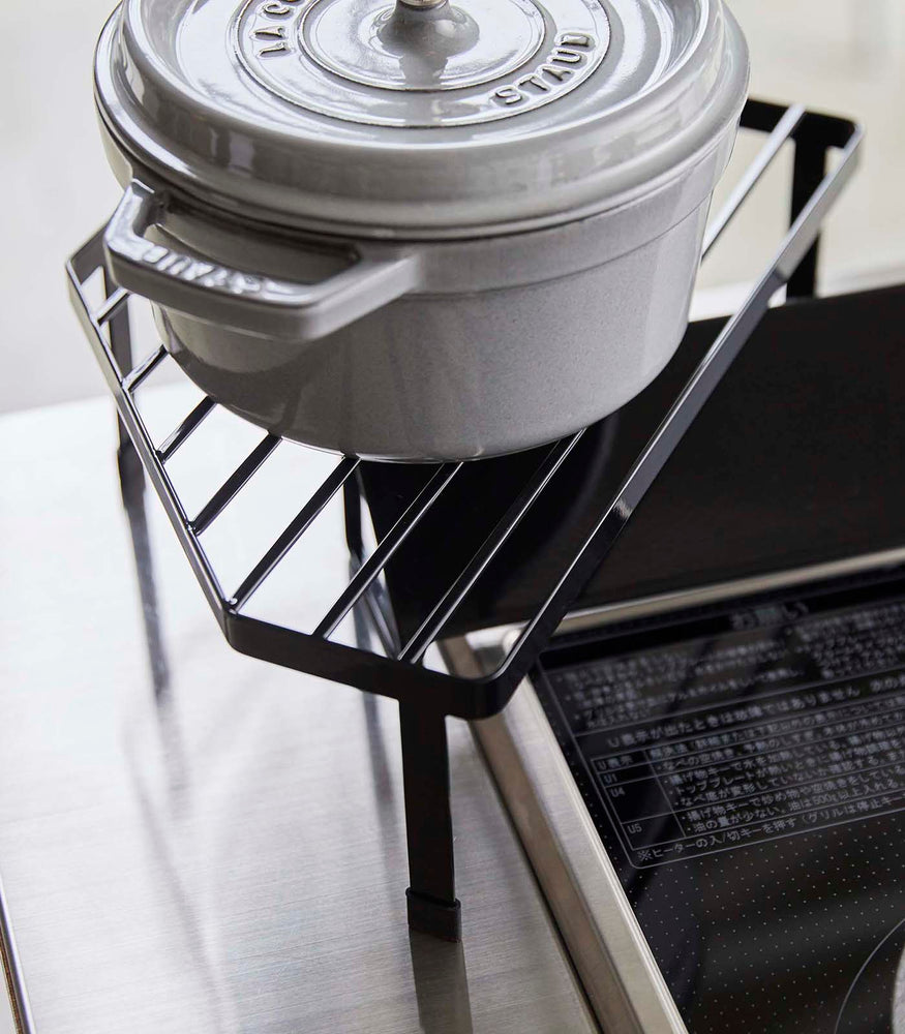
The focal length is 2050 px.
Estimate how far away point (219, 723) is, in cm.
86.5
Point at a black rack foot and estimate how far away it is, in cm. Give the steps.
Location: (428, 824)
Opposite edges: (418, 708), (436, 936)
Size in pixels = sqrt((436 - 418)^2 + (936 - 708)^2) = 229 px
Physical size ≈ 8.2 cm
Distance = focal length * physical size / size in pixels = 2050 * 8.2 / 229 = 73.4 cm
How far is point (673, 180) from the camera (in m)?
0.680
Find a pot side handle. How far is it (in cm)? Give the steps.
Location: (240, 285)
Opposite edges: (103, 248), (411, 289)
Size in pixels = sqrt((411 - 103)^2 + (289 - 248)^2) = 311 px
Physical size ≈ 9.7 cm
Distance = focal length * physical size / size in pixels = 2050 * 9.7 / 311 = 63.9 cm
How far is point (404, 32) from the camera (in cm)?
71.1
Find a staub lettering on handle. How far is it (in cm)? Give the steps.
Location: (200, 271)
Opposite edges: (142, 254), (260, 290)
Size in pixels = sqrt((260 - 142)^2 + (290 - 254)^2) = 123 px
Physical size ≈ 3.9 cm
Distance = focal length * physical size / size in pixels = 2050 * 3.9 / 123 = 65.0 cm
